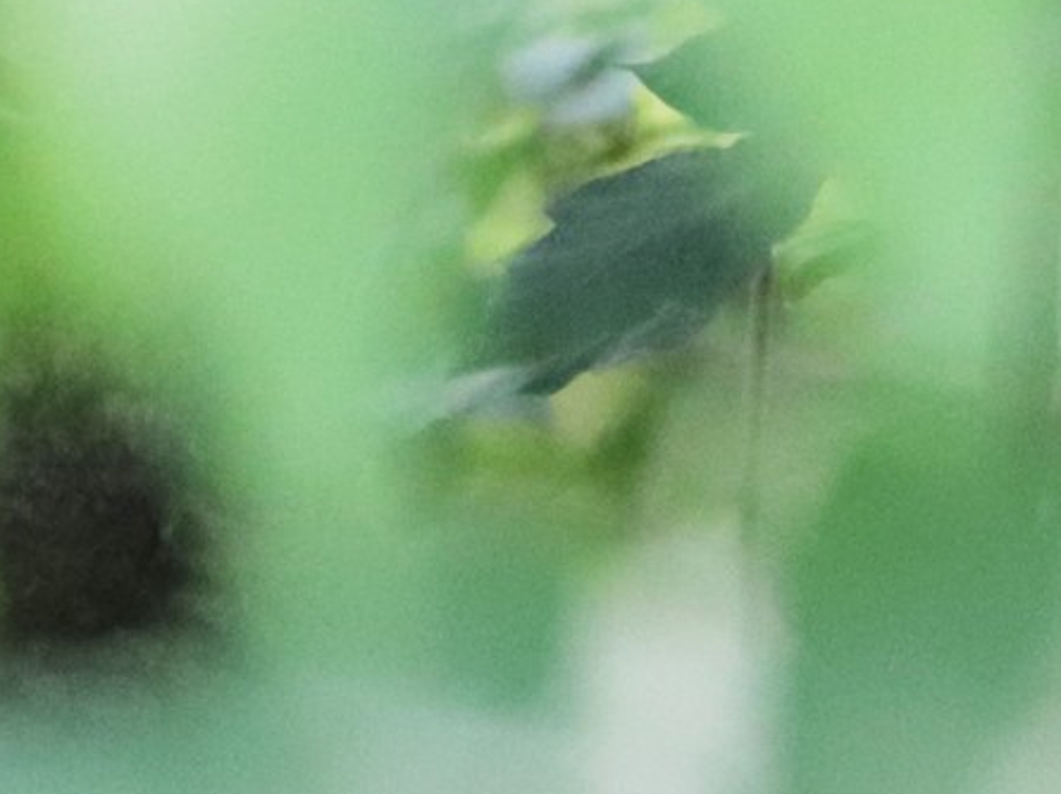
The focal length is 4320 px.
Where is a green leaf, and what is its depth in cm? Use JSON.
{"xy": [644, 258], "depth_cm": 108.0}
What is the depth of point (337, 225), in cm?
67.9
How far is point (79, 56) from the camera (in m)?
0.681
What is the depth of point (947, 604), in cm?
73.0
